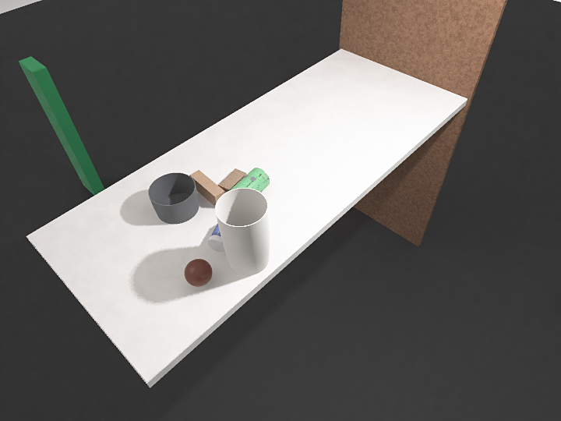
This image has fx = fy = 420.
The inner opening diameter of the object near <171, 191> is 124 millimeters.
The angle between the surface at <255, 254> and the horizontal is 88°.
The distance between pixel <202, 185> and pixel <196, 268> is 297 millimeters.
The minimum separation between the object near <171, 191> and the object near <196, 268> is 165 millimeters.
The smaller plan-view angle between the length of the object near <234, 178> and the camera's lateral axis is 58°.
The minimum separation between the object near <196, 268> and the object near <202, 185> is 205 millimeters.
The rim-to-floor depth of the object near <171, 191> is 77 millimeters.
